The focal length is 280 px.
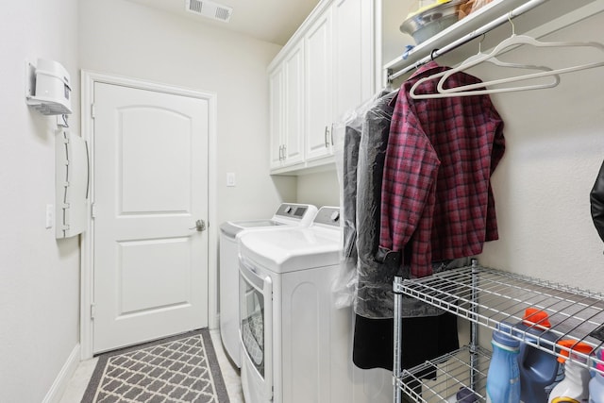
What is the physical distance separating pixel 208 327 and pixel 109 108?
199 centimetres

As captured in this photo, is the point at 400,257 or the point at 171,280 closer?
the point at 400,257

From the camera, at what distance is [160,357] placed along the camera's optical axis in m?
2.03

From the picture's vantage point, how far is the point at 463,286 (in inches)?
40.1

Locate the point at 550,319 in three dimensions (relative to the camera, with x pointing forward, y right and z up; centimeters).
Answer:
(97, 87, -41)

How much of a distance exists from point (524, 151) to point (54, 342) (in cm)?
251

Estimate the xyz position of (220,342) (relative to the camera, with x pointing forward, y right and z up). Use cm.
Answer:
(226, -67, -115)

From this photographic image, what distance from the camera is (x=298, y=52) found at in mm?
2102

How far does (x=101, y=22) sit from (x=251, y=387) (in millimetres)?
2736

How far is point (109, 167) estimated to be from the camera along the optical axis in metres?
2.14

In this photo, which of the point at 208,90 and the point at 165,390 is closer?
the point at 165,390

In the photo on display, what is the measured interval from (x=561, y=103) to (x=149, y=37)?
107 inches

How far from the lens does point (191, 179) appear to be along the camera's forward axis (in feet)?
7.94

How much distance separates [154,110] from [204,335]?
194cm

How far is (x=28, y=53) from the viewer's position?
131 cm

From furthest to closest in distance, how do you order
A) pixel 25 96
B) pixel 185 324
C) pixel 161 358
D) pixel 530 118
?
pixel 185 324 > pixel 161 358 > pixel 25 96 > pixel 530 118

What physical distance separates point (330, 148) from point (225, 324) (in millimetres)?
1508

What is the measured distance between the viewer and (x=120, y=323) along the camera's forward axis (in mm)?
2154

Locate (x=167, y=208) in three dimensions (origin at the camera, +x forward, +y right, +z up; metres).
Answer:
(2.32, -1.13, -0.06)

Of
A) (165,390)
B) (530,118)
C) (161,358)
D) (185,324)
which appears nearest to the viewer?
(530,118)

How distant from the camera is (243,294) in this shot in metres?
1.54

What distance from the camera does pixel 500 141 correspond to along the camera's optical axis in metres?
1.09

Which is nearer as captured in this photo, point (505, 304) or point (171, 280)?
point (505, 304)
